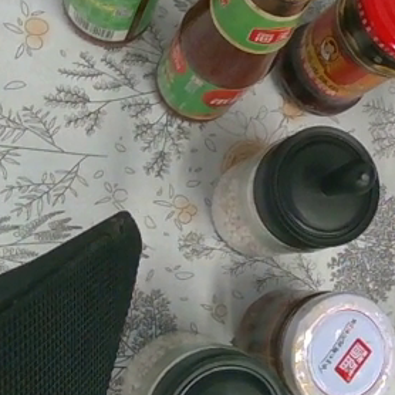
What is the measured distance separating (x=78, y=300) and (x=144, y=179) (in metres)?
0.274

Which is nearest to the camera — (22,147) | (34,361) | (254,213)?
(34,361)

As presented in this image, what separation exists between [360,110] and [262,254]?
0.135 m

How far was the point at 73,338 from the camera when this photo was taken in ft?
0.385

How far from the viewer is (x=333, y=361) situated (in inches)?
11.99

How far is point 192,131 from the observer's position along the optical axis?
40.2 cm

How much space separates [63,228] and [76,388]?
0.265 metres

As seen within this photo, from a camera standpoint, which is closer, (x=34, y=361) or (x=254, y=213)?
(x=34, y=361)

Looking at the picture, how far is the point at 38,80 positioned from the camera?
384 millimetres

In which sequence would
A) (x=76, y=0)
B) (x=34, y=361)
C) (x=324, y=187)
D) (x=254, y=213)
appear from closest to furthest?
(x=34, y=361) < (x=324, y=187) < (x=254, y=213) < (x=76, y=0)

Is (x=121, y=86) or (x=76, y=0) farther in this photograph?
(x=121, y=86)

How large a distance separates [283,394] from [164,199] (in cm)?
15.2

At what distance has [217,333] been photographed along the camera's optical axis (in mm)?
392

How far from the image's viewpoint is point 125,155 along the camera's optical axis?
39.1 centimetres

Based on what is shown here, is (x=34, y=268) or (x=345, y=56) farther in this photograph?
(x=345, y=56)

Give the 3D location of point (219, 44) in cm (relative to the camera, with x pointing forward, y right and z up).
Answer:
(28.6, 1.1, 7.2)

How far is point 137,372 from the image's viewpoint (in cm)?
35.2

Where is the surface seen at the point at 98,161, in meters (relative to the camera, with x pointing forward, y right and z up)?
(0.387, -0.057, 0.023)

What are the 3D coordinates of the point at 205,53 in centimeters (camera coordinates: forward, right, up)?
(29.9, 0.4, 7.0)

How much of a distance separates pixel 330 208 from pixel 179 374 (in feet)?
0.337

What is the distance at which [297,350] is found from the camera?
30.1 centimetres

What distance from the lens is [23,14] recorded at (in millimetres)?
387

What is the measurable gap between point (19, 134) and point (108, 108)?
5.2 centimetres
